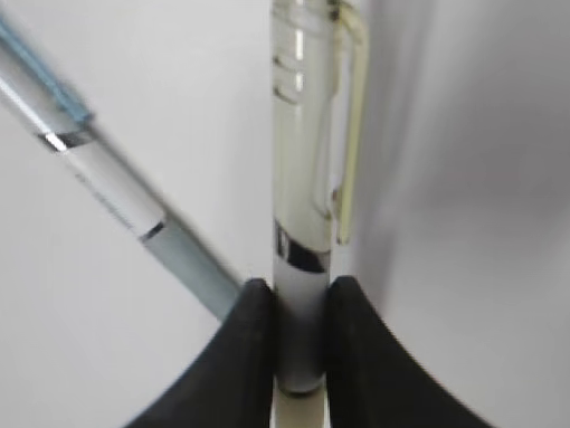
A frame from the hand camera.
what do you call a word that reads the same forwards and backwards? it's called a palindrome.
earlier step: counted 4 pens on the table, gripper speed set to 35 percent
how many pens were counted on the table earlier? 4 pens were counted on the table.
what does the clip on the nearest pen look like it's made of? plastic, by the look of it
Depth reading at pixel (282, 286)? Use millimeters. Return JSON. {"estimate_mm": 108}
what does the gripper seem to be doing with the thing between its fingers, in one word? grasping
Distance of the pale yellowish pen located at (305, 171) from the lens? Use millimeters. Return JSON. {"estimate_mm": 97}
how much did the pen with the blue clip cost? can't tell from the photo
